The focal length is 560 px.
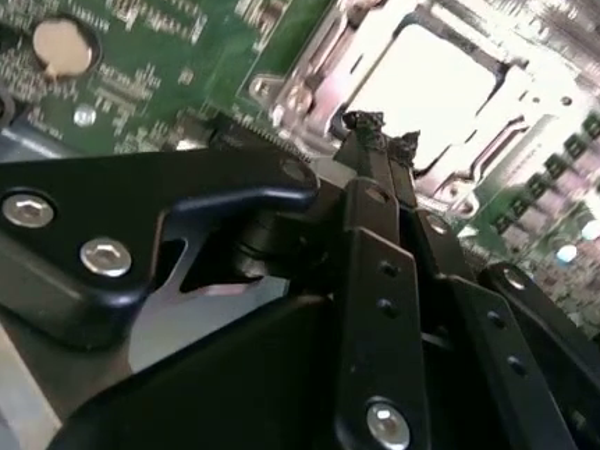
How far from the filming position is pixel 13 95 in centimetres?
20.9

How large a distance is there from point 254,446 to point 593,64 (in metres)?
0.18

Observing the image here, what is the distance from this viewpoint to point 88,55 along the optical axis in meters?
0.19

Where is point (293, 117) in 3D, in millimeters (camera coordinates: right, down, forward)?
(-2, -39, 200)

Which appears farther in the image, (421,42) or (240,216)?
(421,42)

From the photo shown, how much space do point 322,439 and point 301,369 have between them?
13mm

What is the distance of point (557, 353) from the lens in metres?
0.10

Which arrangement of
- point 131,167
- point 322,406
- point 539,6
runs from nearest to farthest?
1. point 322,406
2. point 131,167
3. point 539,6

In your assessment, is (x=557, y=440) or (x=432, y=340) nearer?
(x=557, y=440)

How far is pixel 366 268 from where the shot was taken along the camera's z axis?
9.0 centimetres

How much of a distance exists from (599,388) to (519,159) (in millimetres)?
129

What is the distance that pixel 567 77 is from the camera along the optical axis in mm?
185

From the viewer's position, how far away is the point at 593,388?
9.3 cm

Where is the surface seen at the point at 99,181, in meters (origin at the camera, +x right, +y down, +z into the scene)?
(-0.031, -0.007, 0.086)

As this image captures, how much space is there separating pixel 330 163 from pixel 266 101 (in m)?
0.07

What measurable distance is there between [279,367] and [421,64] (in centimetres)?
13.6

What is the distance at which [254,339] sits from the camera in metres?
0.08

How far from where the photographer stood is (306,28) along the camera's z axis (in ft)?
0.61

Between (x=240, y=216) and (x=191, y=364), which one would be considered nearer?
(x=191, y=364)

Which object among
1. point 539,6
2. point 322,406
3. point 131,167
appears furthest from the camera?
point 539,6

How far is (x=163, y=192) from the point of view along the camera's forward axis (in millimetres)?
90

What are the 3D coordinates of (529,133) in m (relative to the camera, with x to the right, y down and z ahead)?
(0.085, -0.034, 0.199)
